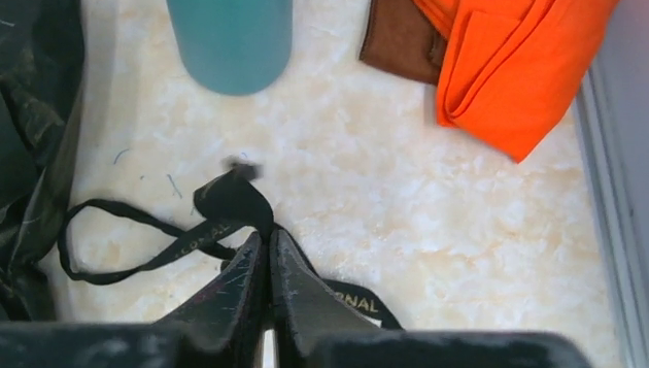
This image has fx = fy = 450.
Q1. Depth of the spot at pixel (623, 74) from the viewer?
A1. 466 millimeters

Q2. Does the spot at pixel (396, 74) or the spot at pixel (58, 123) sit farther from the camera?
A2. the spot at pixel (396, 74)

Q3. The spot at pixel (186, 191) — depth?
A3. 376 millimeters

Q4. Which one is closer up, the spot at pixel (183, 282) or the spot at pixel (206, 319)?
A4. the spot at pixel (206, 319)

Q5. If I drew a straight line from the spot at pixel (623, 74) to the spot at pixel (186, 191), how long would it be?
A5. 439 millimeters

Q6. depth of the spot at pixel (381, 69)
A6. 416 millimeters

